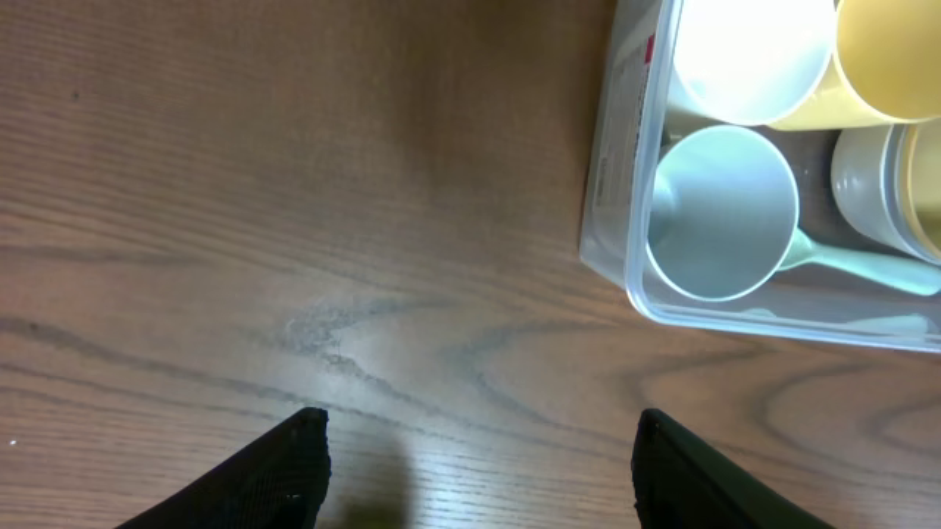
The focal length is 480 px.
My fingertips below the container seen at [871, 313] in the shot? yes
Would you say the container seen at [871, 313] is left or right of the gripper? right
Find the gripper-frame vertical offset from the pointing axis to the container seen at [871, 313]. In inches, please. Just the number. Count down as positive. 4.0
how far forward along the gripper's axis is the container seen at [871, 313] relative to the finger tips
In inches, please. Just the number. 8.2
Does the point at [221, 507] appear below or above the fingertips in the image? below
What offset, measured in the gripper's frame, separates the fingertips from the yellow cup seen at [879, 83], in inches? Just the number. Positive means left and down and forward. (-7.7, -2.0, 6.8)
